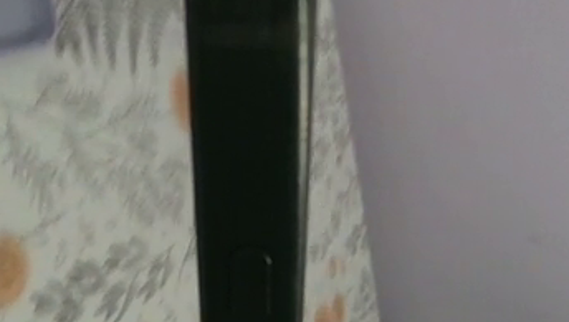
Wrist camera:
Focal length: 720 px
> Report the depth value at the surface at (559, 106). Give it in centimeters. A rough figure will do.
69
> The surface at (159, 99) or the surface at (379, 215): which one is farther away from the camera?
surface at (379, 215)
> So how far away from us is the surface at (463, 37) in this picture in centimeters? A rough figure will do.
70
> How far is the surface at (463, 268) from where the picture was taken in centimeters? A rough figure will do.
75
